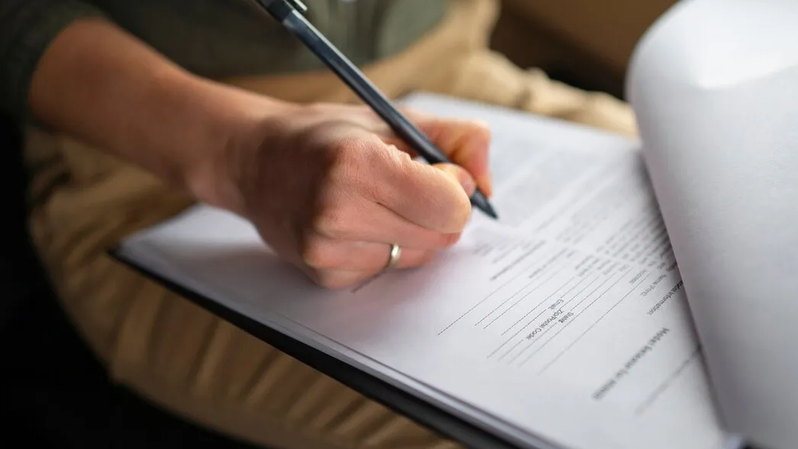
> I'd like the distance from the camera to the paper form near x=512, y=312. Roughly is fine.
about 37 cm
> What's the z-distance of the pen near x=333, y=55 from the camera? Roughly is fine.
about 40 cm
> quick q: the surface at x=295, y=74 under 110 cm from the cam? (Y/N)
Y
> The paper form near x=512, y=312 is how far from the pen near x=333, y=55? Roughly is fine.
about 12 cm
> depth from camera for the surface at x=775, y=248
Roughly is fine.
about 35 cm
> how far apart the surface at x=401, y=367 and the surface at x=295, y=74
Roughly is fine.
about 20 cm
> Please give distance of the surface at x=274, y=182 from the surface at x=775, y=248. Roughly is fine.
about 18 cm
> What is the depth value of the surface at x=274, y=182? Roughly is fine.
about 39 cm
